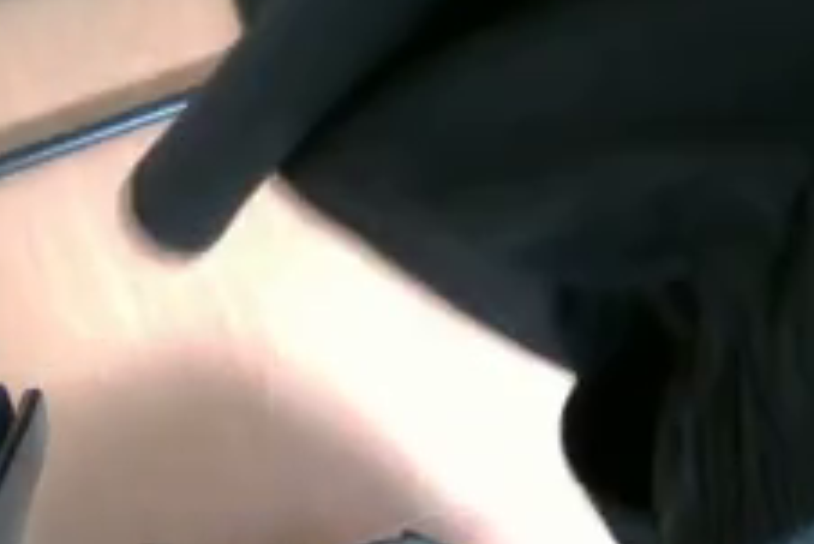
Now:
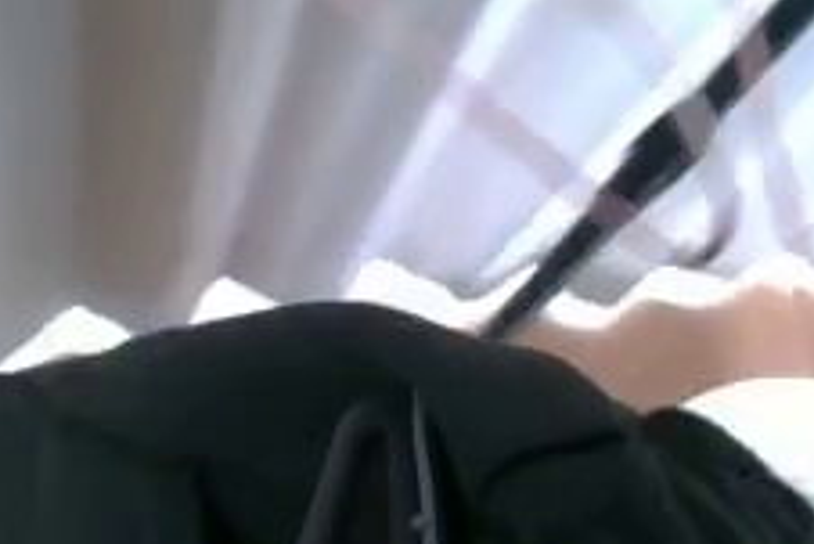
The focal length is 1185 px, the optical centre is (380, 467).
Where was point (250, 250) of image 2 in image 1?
out of view
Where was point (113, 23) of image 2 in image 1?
out of view
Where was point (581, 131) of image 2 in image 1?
out of view
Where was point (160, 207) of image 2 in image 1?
out of view
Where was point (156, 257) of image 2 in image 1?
out of view
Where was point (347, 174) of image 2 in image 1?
out of view
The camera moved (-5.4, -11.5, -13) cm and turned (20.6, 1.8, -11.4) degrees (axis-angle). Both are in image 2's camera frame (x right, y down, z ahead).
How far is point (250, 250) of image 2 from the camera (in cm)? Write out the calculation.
Match in image 1: out of view, so can't triangulate
Estimated depth ≈ 125.8 cm
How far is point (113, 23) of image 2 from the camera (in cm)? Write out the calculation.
Match in image 1: out of view, so can't triangulate
Estimated depth ≈ 86.4 cm
